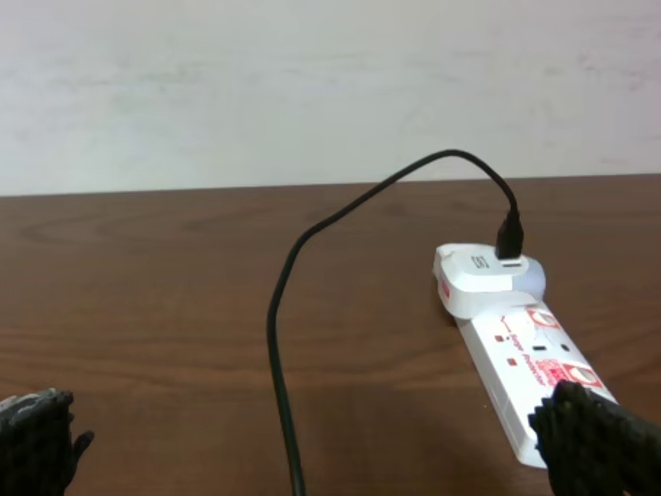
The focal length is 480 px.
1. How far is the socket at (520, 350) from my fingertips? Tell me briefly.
Estimated at 25 centimetres.
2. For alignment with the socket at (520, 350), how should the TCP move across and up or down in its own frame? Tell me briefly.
You'd move 14 centimetres to the right and 11 centimetres down.
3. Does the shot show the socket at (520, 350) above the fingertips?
Yes.
